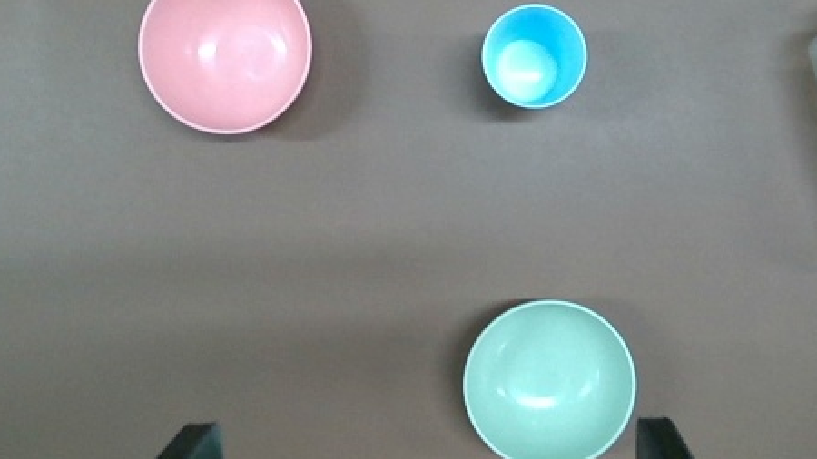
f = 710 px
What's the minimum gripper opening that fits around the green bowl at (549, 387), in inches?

The real-world width of the green bowl at (549, 387) is close to 5.3in.

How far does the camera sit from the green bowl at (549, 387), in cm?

The green bowl at (549, 387) appears at a camera distance of 59.2cm.

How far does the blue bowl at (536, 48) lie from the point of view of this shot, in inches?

The z-distance from the camera to the blue bowl at (536, 48) is 23.2in.

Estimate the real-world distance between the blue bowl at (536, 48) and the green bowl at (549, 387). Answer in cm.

In the real scene, the blue bowl at (536, 48) and the green bowl at (549, 387) are separated by 28.6cm, point to point.

